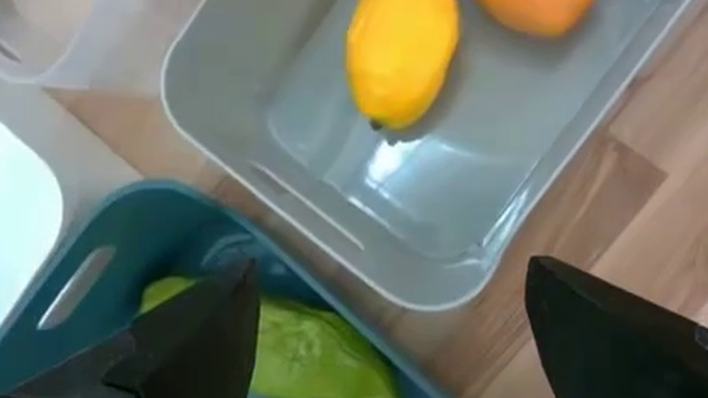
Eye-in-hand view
the depth at the point at column 485, row 67 (centimetres)? Round it. Leave out the unit. -> 25
From the point at column 485, row 67, how far is the point at column 259, row 17 (centimetres)? Round it. Leave out the unit. -> 10
i need the depth for the point at column 118, row 89
Answer in centimetres. Round it. Leave out the unit. -> 28
From the camera, how far is the point at column 33, row 313 (centimetres)? Round it. Leave out the unit. -> 22
The point at column 559, row 19 vs the point at column 312, row 305: is the first one nearer the camera? -> Yes
